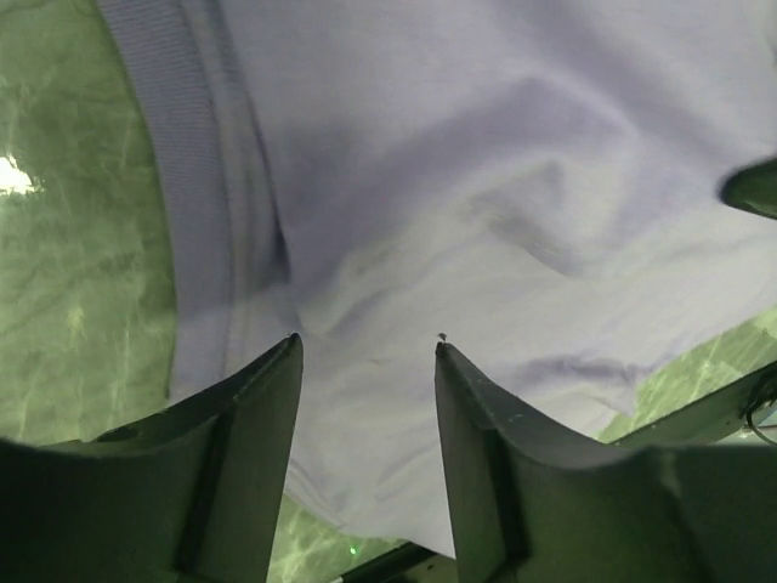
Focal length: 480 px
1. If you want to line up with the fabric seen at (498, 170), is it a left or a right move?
right
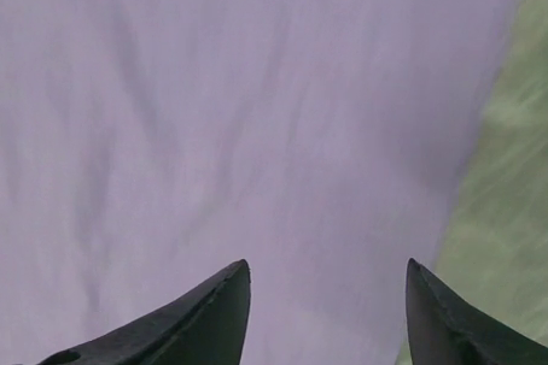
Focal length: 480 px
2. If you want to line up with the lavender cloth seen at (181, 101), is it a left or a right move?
left
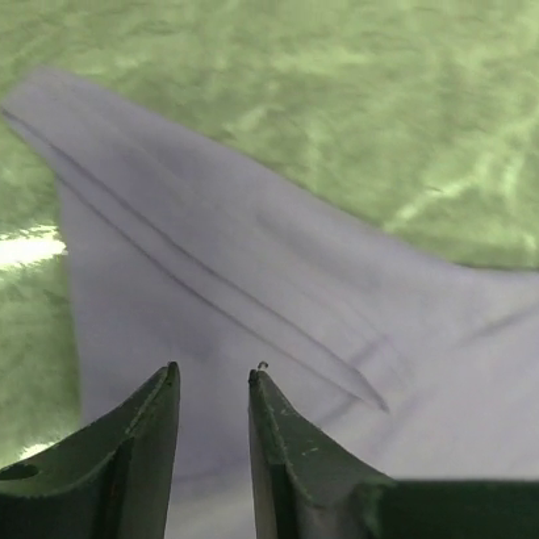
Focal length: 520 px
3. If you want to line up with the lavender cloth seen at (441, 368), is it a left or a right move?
right
